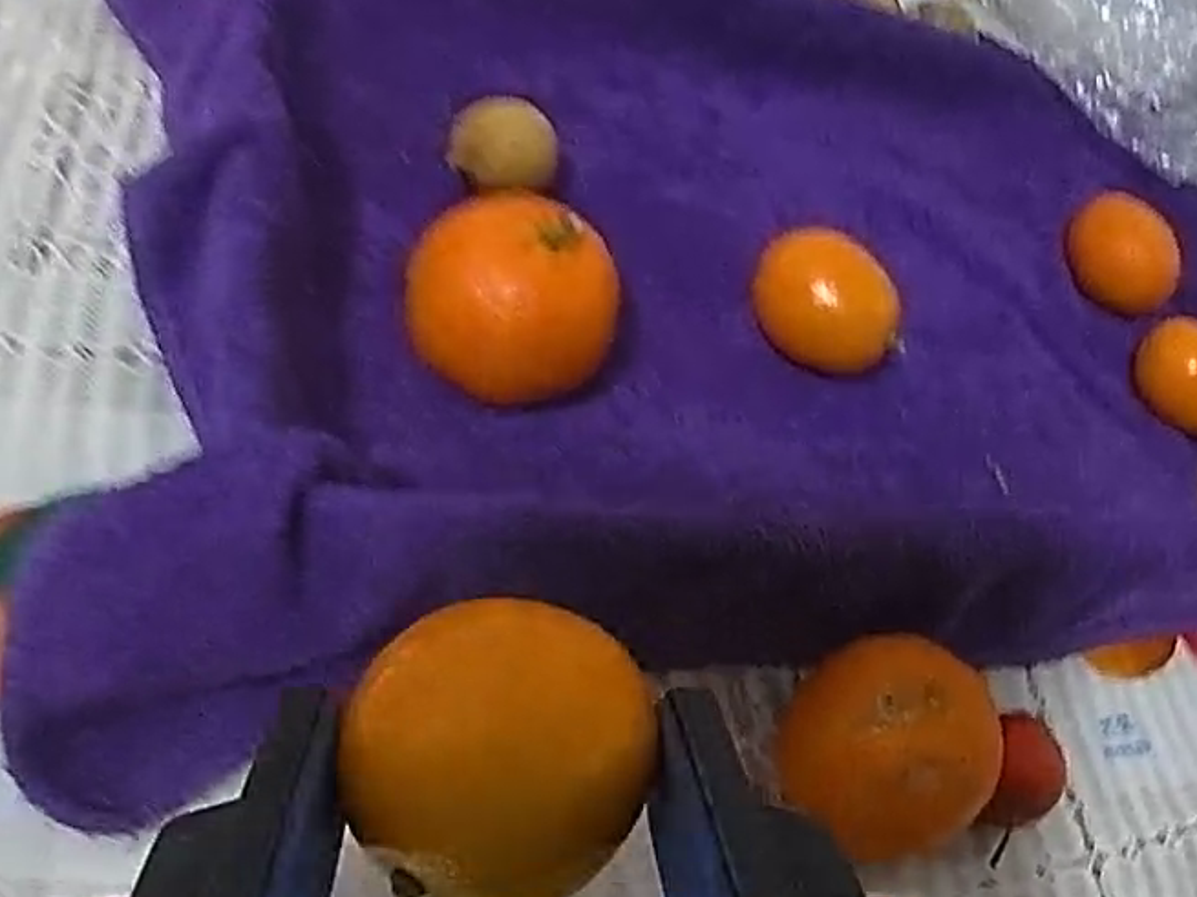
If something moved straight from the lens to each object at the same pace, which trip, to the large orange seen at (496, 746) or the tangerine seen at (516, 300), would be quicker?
the large orange
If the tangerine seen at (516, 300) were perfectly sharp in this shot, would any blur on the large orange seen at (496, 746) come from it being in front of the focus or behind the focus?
in front of the focus
